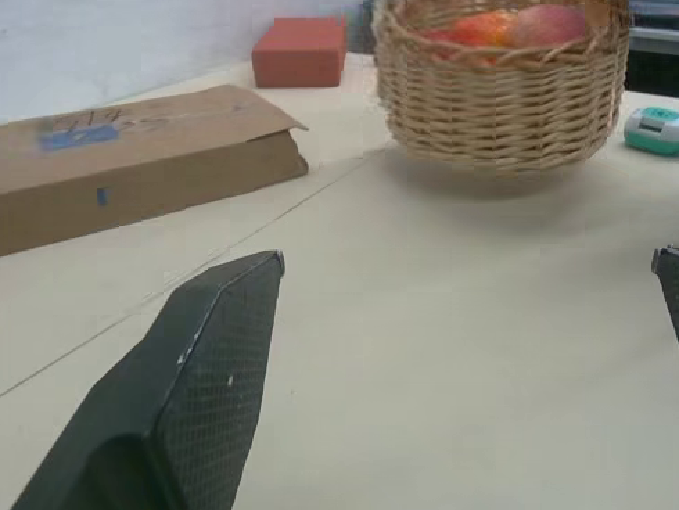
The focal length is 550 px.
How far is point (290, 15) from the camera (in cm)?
85.9
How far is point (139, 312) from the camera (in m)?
0.322
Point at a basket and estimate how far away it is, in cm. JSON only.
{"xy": [505, 101], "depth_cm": 37.3}
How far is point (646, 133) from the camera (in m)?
0.522
